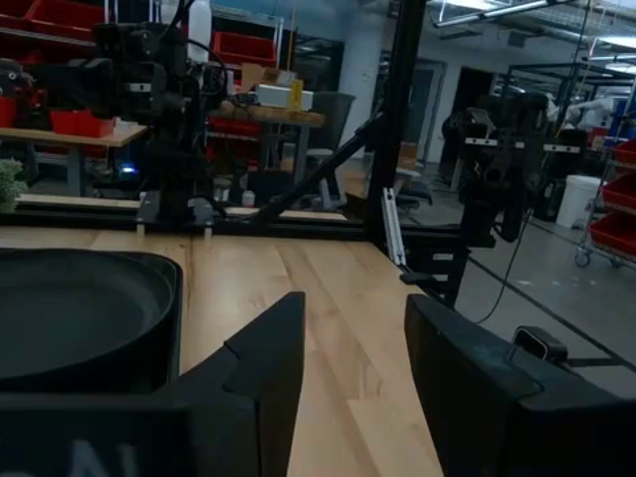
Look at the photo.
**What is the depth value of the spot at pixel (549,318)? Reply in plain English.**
It's about 268.2 centimeters away.

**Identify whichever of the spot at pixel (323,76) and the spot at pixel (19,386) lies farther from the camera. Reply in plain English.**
The spot at pixel (323,76) is more distant.

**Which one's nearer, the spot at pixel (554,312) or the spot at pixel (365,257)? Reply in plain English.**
The nearer one is the spot at pixel (365,257).

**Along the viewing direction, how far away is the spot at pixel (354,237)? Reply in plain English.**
Roughly 81.3 centimeters.

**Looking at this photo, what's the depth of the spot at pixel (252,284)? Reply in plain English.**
Somewhere near 57.6 centimeters.

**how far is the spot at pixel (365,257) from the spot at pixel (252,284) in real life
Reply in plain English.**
Roughly 23.2 centimeters in a straight line.

